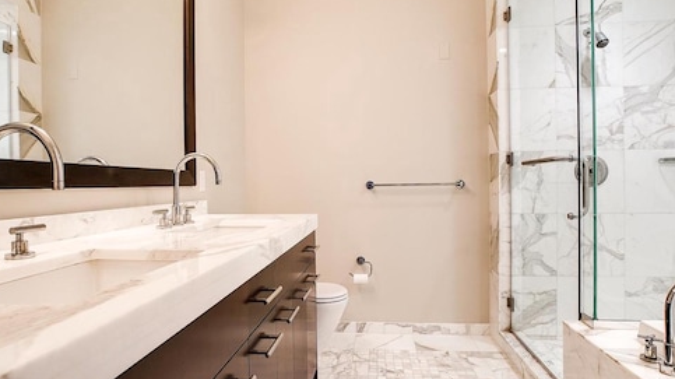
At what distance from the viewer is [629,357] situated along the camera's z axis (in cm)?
130

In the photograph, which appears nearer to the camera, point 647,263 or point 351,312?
point 647,263

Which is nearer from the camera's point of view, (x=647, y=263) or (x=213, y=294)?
(x=213, y=294)

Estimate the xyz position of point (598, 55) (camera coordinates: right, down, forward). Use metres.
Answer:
(1.23, -0.64, 2.04)

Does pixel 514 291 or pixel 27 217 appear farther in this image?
pixel 514 291

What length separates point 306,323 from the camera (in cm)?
171

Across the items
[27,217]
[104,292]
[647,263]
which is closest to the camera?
[104,292]

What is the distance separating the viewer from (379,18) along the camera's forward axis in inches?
103

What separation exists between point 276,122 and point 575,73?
1.64m

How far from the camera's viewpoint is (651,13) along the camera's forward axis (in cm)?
218

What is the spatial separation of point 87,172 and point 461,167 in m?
2.02

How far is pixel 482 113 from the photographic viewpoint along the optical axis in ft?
8.42

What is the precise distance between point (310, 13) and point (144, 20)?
1337mm

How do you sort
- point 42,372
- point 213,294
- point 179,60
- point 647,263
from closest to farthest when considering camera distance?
point 42,372 < point 213,294 < point 179,60 < point 647,263

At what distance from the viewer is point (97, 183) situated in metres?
1.26

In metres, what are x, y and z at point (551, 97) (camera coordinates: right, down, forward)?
(1.04, -0.45, 2.10)

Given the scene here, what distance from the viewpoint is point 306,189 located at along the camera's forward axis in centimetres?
268

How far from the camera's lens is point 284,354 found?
52.4 inches

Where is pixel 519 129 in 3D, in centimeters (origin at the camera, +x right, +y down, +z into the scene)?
(98, -33, 234)

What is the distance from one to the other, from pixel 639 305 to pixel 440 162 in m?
1.17

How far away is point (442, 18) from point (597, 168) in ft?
4.19

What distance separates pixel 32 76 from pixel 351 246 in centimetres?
195

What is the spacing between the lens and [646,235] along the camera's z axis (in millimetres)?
2157
